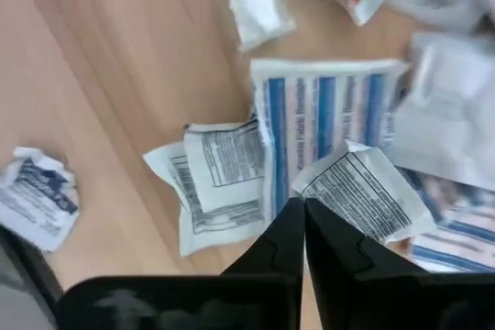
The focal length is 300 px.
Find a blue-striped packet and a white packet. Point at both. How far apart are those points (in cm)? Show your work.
Blue-striped packet: at (324, 101), depth ≈ 11.4 cm
White packet: at (33, 192), depth ≈ 14.9 cm
Offset across the image ≈ 14.7 cm
Depth offset = 14.9 − 11.4 = 3.5 cm
Distance = √(offset across the image² + depth offset²) = √(14.7² + 3.5²) = 15.1 cm
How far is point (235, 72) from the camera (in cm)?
12.4
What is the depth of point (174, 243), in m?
0.149
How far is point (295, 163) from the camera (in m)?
0.122
